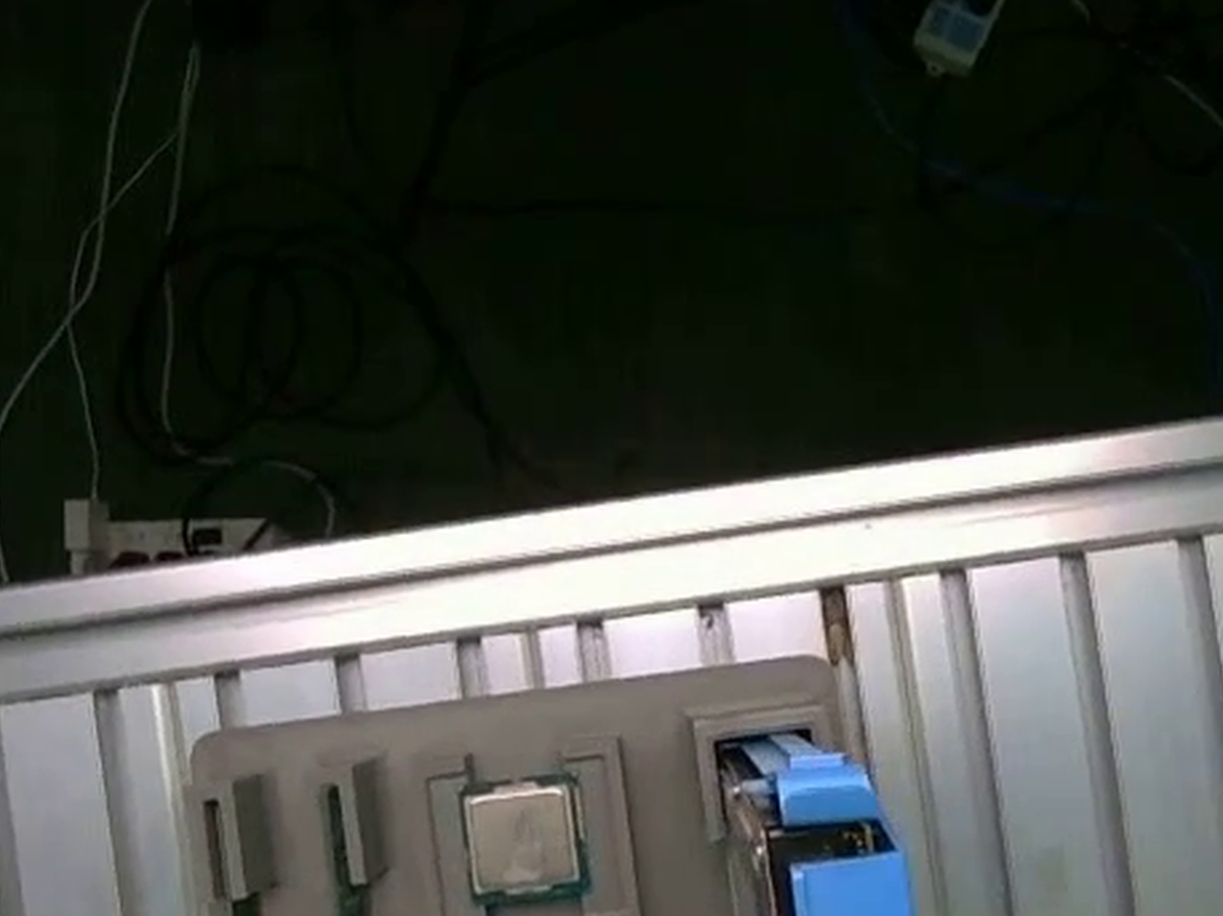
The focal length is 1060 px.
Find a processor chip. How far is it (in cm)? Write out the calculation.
Pixel: (524, 823)
Edge pixels: (517, 784), (530, 899)
Span in pixels = √((530 - 517)² + (899 - 784)²) = 116 px
True span ≈ 3.5 cm
Distance from the camera = focal length · true span / span in pixels = 1060 · 3.5 / 116 = 32.0 cm
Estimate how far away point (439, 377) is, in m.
1.175
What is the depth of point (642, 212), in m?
1.177
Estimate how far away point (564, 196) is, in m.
1.176
